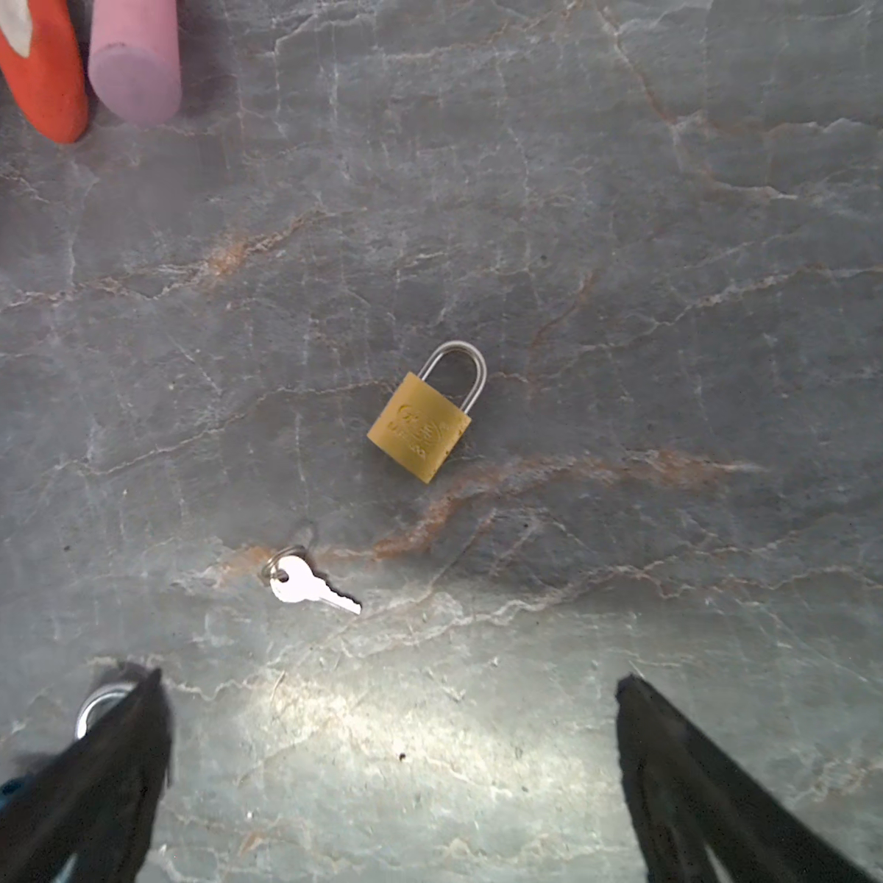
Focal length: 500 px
Looking at this photo's reflection in a mirror, which side of the picture is the pink handle on, left or right?
right
Suppose the key seen at <297, 586> got nudged directly toward the pink handle. Would it move to the right or left in the image?
left
